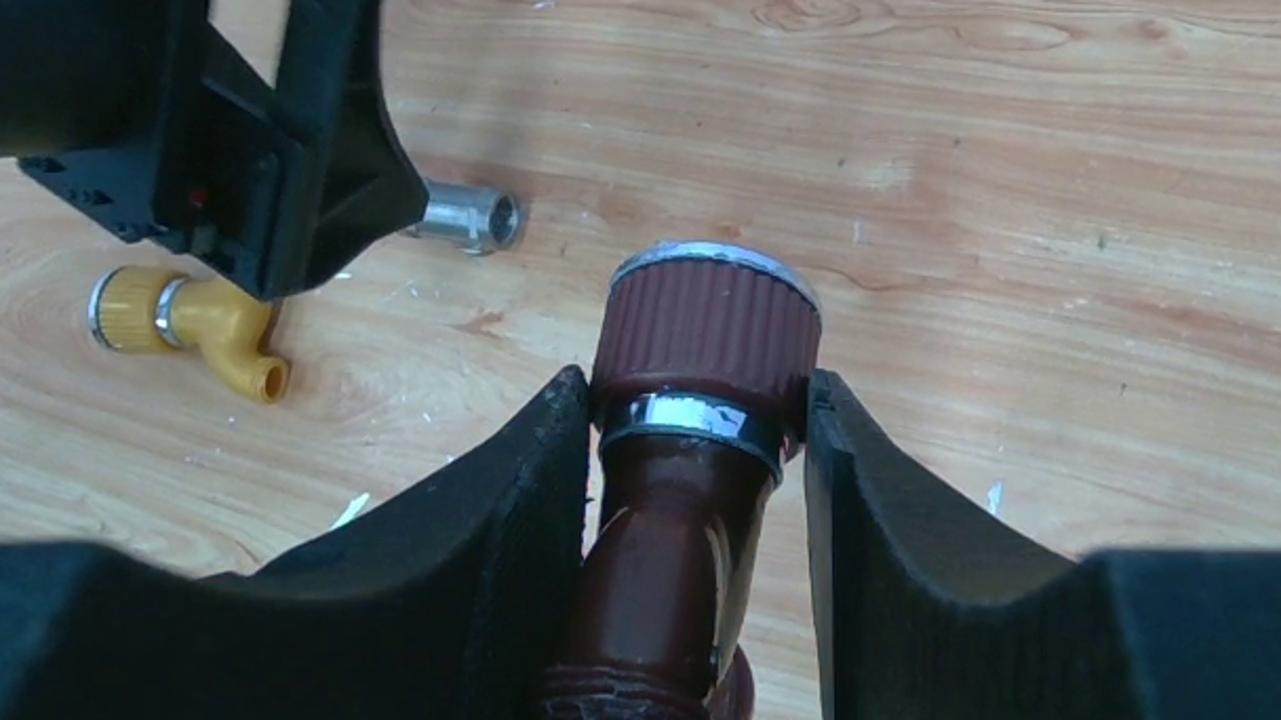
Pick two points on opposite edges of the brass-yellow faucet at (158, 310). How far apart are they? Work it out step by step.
Physical span: about 7.4 cm
Opposite edges: (94, 288), (264, 348)
Span in pixels = sqrt((264 - 94)^2 + (348 - 288)^2) = 180 px
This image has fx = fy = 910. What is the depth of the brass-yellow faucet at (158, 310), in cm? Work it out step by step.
Distance = focal length * physical span / span in pixels = 910 * 7.4 / 180 = 37.4 cm
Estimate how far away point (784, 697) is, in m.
0.321
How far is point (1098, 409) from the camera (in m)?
0.323
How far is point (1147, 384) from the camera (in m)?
0.322
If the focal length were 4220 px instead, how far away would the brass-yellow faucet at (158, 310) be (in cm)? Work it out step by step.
Distance = focal length * physical span / span in pixels = 4220 * 7.4 / 180 = 173.5 cm
